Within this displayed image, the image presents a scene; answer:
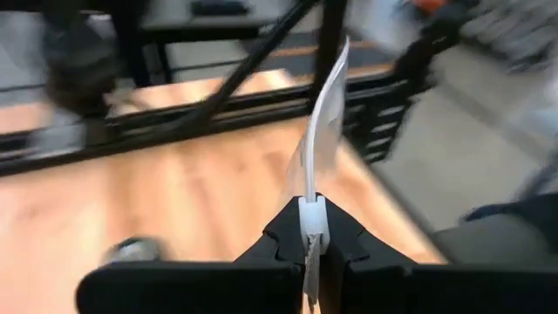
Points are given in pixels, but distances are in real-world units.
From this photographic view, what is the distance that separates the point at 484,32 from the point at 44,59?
3.639m

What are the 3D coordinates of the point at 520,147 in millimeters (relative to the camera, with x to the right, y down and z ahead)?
(1651, -83, 1933)

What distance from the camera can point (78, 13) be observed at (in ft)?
1.031

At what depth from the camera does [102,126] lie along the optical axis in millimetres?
397

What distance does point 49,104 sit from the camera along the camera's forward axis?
1.123 ft

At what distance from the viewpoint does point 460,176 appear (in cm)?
169.4

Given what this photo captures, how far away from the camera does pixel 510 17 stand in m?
2.702

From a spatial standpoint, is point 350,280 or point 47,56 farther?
point 47,56

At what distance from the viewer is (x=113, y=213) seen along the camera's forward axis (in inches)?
13.77

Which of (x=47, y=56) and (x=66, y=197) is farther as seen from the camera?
(x=66, y=197)

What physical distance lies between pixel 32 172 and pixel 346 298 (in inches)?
19.03

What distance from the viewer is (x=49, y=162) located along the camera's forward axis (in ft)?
1.277

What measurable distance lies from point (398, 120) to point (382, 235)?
14.25 inches

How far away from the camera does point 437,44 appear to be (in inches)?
20.97

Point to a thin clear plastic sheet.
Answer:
(324, 131)

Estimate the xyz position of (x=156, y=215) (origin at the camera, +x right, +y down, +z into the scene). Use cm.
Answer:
(-15.6, 7.0, 35.2)

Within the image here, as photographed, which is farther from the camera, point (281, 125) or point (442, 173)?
point (442, 173)

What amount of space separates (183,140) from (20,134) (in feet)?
0.748
